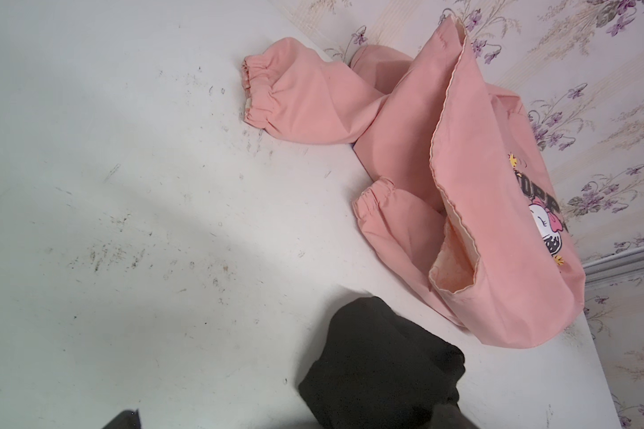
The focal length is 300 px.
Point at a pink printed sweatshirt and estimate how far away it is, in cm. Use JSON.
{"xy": [459, 216], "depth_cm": 29.3}
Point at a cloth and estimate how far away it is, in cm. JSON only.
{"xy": [373, 386], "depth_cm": 23.5}
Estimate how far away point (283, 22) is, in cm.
43.8
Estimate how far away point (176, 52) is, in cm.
30.6
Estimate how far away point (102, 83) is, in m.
0.250
